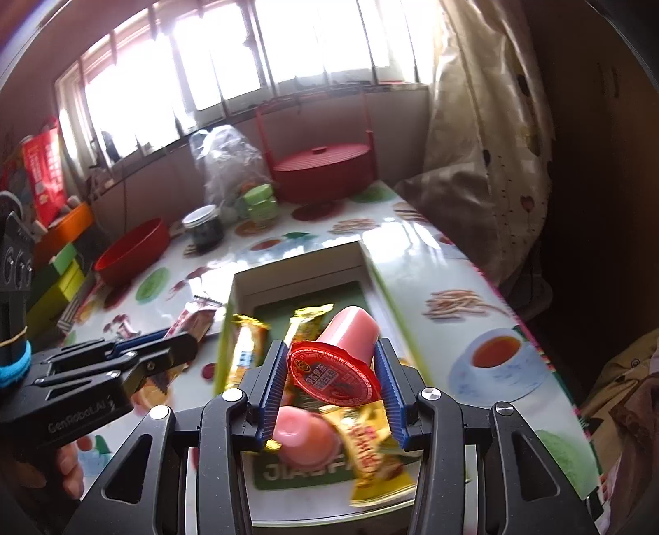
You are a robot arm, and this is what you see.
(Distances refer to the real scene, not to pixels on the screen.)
measured distance the spot at pixel column 171, row 405 to the spot at pixel column 336, row 91: 29in.
measured depth of the spot at pixel column 432, row 399: 3in.
the spot at pixel column 253, row 415 range from camera: 3in.
